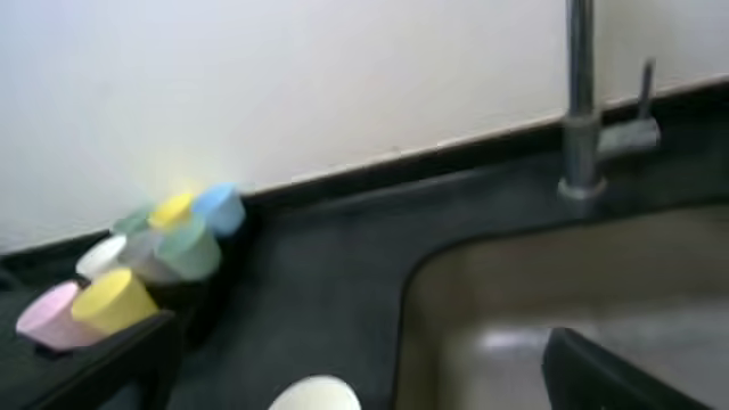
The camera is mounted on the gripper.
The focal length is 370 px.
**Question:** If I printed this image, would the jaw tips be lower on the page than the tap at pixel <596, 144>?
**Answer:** Yes.

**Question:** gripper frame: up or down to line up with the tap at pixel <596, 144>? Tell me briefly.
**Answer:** The gripper should go down.

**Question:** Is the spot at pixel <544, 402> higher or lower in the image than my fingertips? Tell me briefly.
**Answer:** The spot at pixel <544, 402> is lower in the image.

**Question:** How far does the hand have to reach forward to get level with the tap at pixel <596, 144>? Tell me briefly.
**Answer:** 31.4 centimeters or so.

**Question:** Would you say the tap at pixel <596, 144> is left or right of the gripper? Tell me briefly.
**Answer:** The tap at pixel <596, 144>? right.

